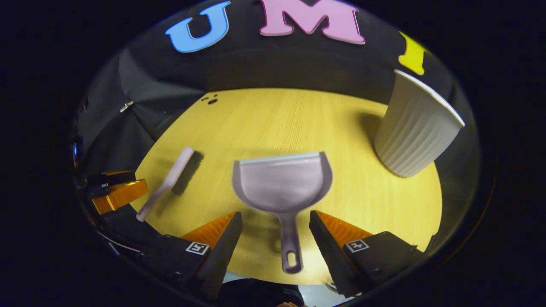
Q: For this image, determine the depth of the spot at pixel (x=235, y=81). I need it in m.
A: 0.43 m.
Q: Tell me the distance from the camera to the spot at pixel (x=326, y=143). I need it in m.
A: 0.28 m.
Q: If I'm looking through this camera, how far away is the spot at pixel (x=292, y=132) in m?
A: 0.31 m.
